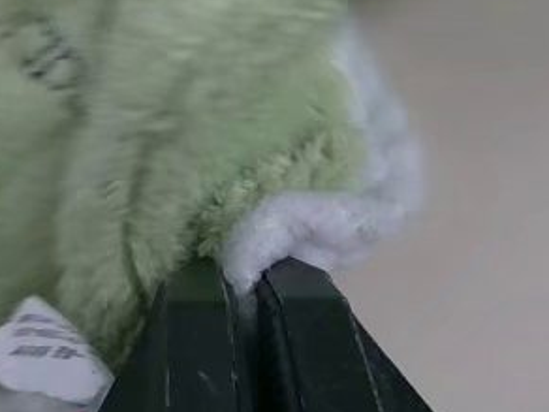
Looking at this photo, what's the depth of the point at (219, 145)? It's roughly 9.8cm from the lens.
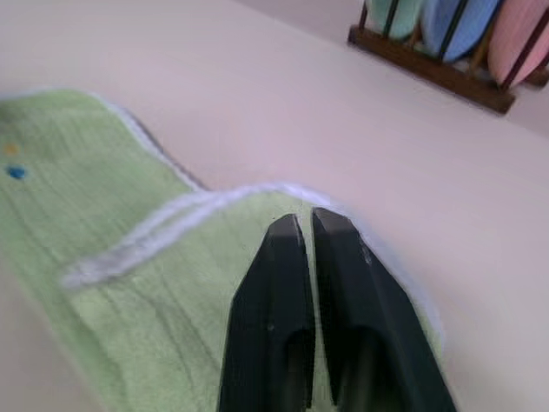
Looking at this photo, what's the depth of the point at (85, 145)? It's roughly 22.9cm from the lens.
